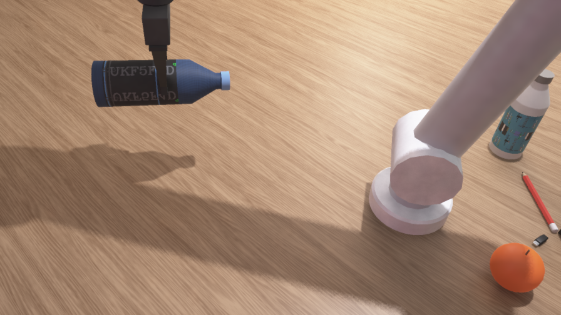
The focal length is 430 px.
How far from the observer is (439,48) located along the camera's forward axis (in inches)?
45.26

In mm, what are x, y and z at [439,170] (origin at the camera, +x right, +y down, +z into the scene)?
(222, 18, 600)

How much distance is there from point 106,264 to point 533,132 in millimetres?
766

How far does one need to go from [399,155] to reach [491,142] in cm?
33.6

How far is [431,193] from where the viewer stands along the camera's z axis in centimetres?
63.2

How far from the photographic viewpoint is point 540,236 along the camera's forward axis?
0.69 m

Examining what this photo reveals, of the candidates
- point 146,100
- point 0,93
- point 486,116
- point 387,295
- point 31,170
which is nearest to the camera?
point 486,116

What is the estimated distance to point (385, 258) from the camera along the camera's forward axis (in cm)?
65.5

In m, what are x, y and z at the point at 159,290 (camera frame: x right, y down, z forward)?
(-0.169, 0.187, 0.603)

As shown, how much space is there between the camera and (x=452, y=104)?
0.56 meters

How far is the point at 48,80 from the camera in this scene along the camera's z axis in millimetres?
975

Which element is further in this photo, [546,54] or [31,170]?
[31,170]

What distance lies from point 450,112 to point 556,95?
0.61 metres

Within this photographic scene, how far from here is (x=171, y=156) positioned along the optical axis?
2.640ft

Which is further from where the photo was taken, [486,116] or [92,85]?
[92,85]

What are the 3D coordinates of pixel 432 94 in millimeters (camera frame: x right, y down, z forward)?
(350, -146, 988)

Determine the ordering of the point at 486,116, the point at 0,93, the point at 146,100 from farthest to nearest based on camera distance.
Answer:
1. the point at 0,93
2. the point at 146,100
3. the point at 486,116

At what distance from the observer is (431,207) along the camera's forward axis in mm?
687

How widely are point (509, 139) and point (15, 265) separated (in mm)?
856

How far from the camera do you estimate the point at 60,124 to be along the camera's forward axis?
0.86m

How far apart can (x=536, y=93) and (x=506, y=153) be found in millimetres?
132

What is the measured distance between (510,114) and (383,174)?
0.886ft
